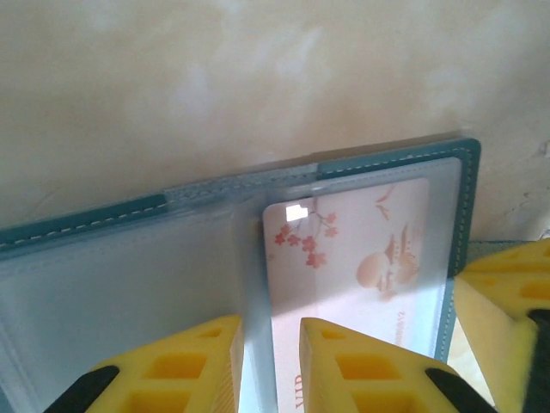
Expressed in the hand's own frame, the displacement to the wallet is 2 inches left, 1 inch up and 0 inches back.
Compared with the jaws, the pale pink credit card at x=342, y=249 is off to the right.
